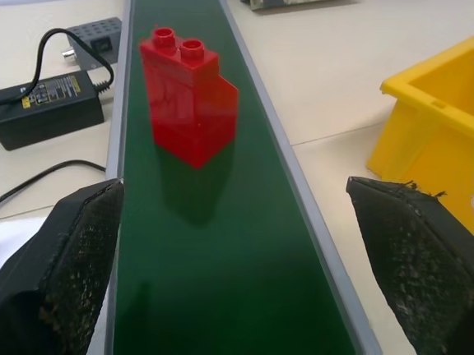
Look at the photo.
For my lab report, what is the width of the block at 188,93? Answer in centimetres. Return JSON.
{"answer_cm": 4.5}

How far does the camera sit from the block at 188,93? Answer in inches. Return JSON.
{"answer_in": 5.6}

